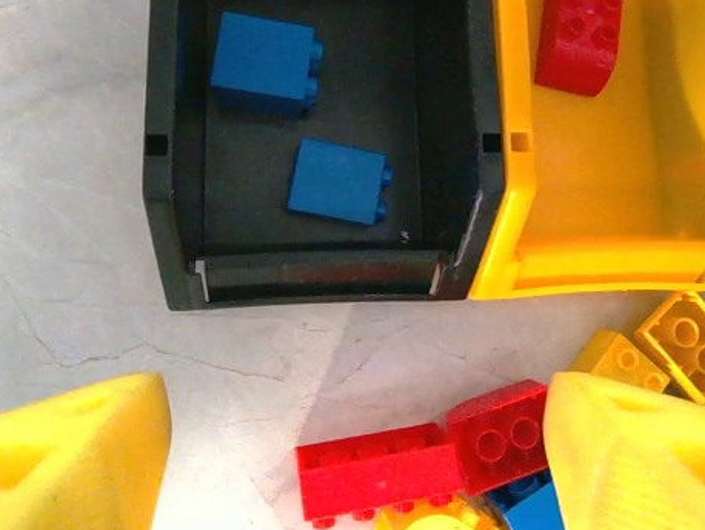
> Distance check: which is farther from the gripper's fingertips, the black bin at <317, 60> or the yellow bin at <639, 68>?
the yellow bin
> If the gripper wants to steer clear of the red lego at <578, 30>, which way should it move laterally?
left
